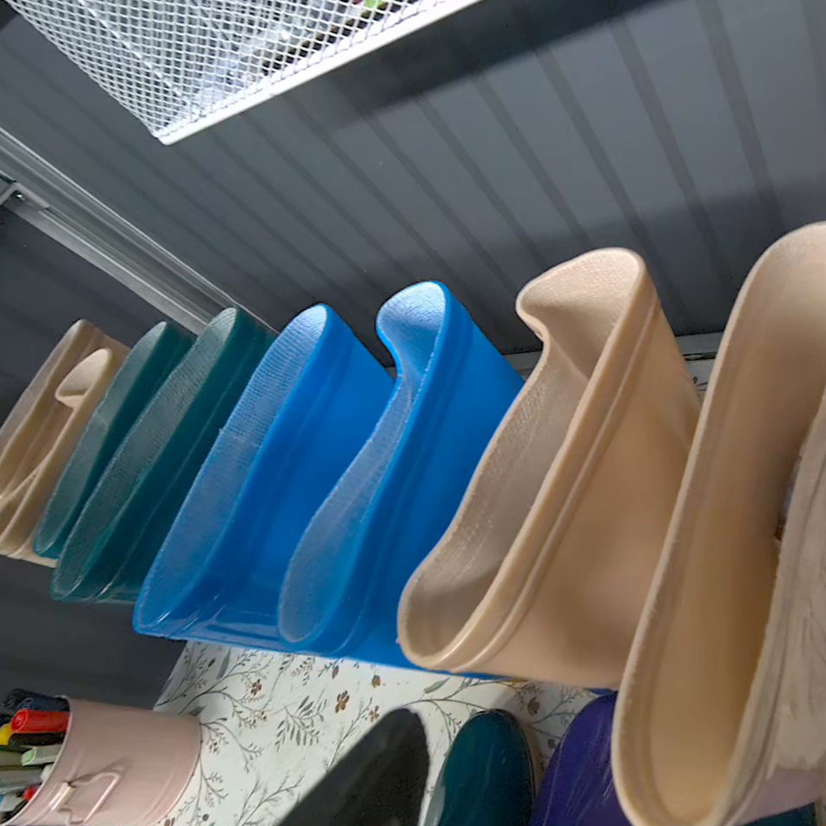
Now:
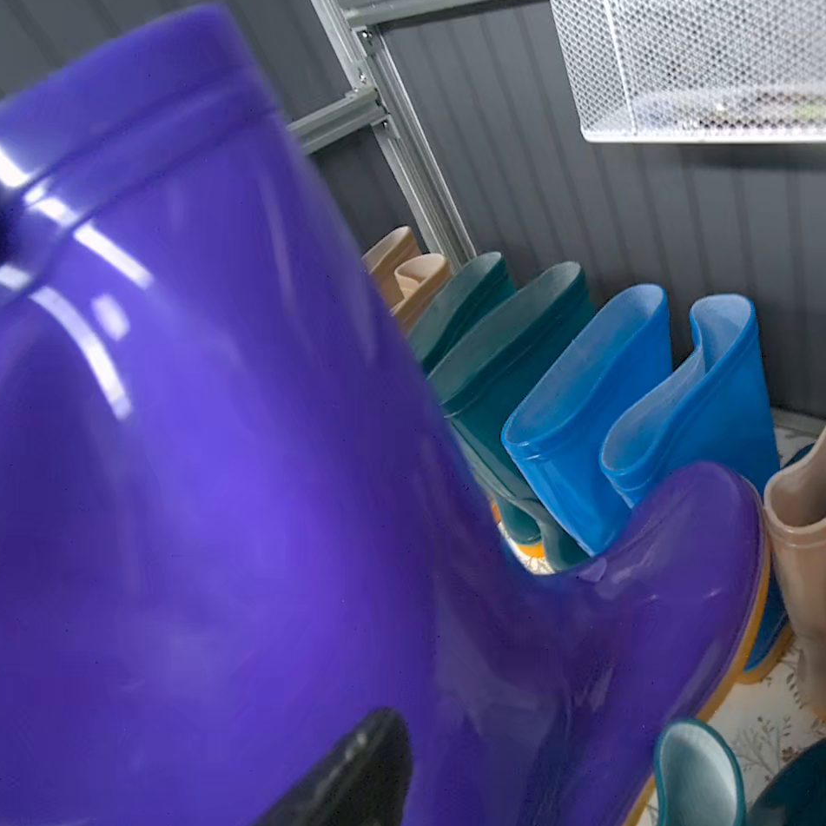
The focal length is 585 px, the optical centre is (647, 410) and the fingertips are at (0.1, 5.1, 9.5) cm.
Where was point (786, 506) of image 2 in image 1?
[436, 621]
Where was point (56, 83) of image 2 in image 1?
out of view
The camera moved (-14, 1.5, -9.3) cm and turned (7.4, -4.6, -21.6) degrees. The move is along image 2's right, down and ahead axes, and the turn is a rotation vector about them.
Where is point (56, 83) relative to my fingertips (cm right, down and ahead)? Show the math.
Match in image 1: out of view, so can't triangulate
Depth ≈ 9.4 cm
Right of the camera ≈ -9.5 cm
Down from the camera ≈ -4.9 cm
From the fingertips = (right, down, depth) - fingertips = (-9.5, -4.9, 9.4) - (0.1, 5.1, 9.5) = (-9.6, -10.0, -0.1) cm
Between the fingers? no
